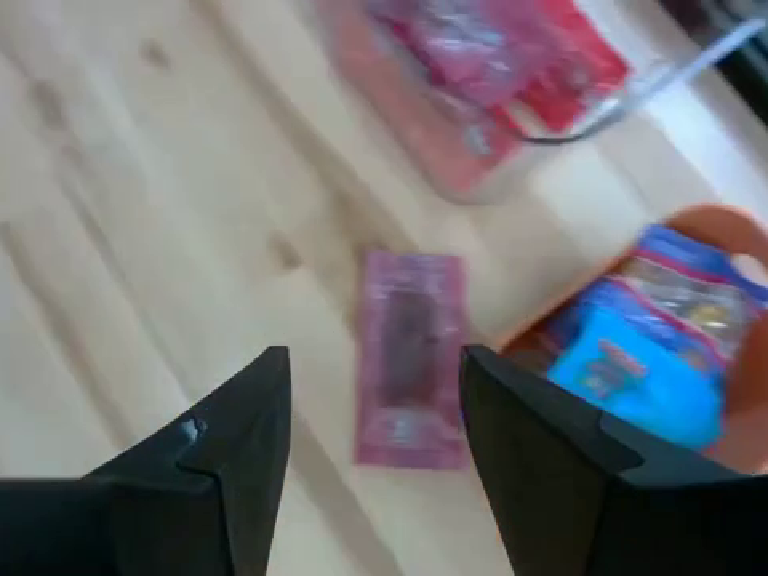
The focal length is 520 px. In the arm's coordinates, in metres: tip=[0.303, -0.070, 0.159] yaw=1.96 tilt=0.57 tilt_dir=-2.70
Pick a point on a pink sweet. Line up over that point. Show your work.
Pink sweet: at (410, 376)
Going straight down, the gripper lands at: (371, 386)
Offset right in the picture ≈ 0.020 m
Offset up in the picture ≈ 0.006 m
Picture right, in the arm's axes = (cos(yaw), sin(yaw)) = (cos(1.96), sin(1.96)) = (-0.379, 0.925)
Picture up, in the arm's axes = (-sin(yaw), cos(yaw)) = (-0.925, -0.379)
Move = offset right · picture right + offset up · picture up = 0.020 · (-0.379, 0.925) + 0.006 · (-0.925, -0.379) = (-0.013, 0.016) m
New position = tip + move = (0.303, -0.070) + (-0.013, 0.016) = (0.290, -0.054) m
Distance to move = √((-0.013)² + 0.016²) = 0.021 m
Lined up before moving (within 0.02 m)? 0.021 ≥ 0.02, so no
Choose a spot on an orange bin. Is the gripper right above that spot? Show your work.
Orange bin: at (733, 386)
Going straight down, the gripper lands at: (371, 386)
Offset right in the picture ≈ 0.182 m
Offset up in the picture ≈ 0.000 m
Picture right, in the arm's axes = (cos(yaw), sin(yaw)) = (cos(1.96), sin(1.96)) = (-0.379, 0.925)
Picture up, in the arm's axes = (-sin(yaw), cos(yaw)) = (-0.925, -0.379)
Move = offset right · picture right + offset up · picture up = 0.182 · (-0.379, 0.925) + 0.000 · (-0.925, -0.379) = (-0.069, 0.168) m
New position = tip + move = (0.303, -0.070) + (-0.069, 0.168) = (0.234, 0.098) m
Distance to move = √((-0.069)² + 0.168²) = 0.182 m
Lined up (within 0.02 m)? 0.182 ≥ 0.02, so no
